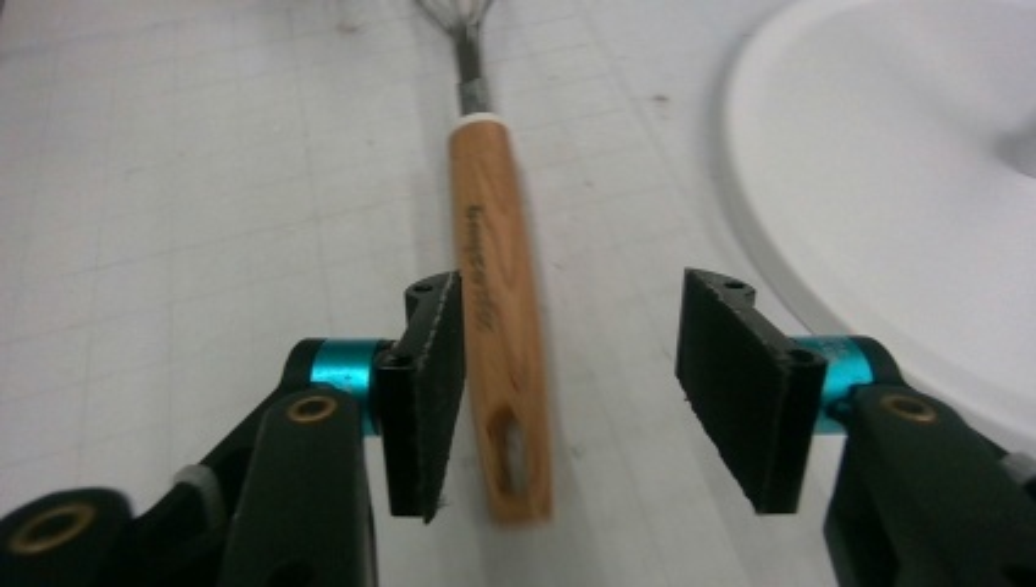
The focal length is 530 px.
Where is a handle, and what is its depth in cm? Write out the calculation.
Pixel: (494, 267)
Edges: (483, 119), (520, 523)
Apparent span = sqrt((520 - 483)^2 + (523 - 119)^2) = 406 px
True span: about 12.0 cm
Distance = focal length * true span / apparent span = 530 * 12.0 / 406 = 15.7 cm
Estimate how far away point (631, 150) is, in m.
0.196
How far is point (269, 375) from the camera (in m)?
0.155
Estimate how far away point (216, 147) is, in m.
0.199
